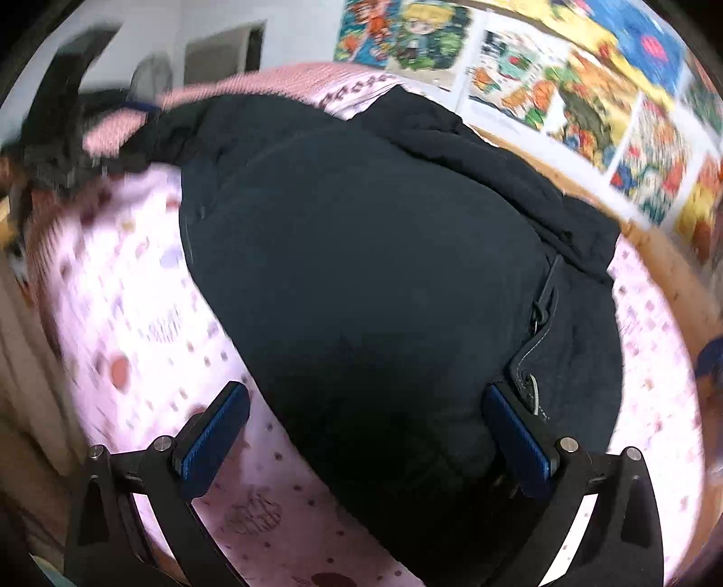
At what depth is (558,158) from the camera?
0.632 m

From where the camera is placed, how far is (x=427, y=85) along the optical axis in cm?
70.5

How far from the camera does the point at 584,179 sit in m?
0.616

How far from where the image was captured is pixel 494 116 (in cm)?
66.7
